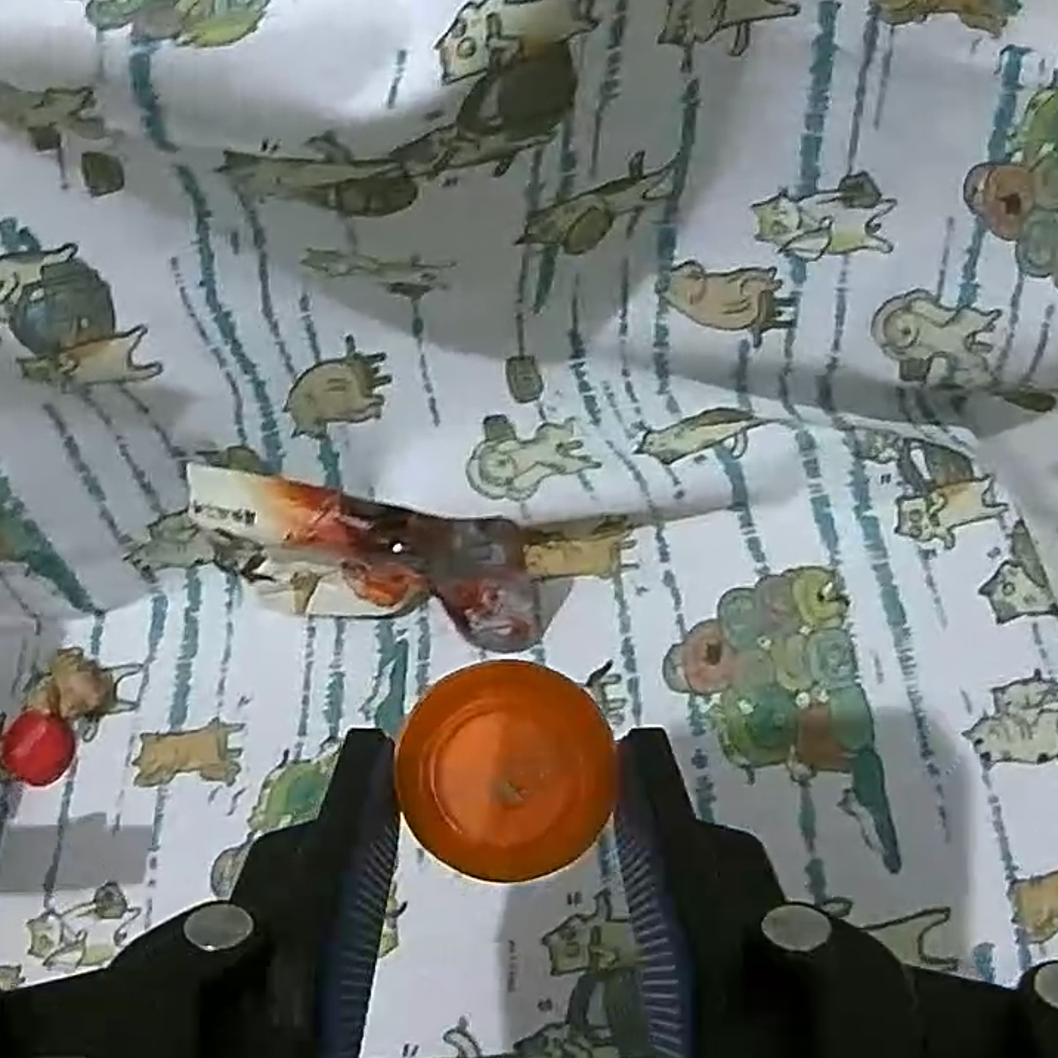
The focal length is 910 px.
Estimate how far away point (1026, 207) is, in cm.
24.5
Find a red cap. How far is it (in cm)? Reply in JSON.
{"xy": [40, 745], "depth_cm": 30.4}
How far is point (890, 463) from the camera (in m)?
0.312
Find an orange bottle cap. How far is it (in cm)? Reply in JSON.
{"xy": [507, 776], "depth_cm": 11.6}
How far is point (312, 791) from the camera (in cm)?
29.0
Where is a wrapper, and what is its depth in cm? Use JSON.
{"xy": [362, 547], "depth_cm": 28.2}
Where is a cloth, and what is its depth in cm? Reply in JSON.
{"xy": [652, 118], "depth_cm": 23.8}
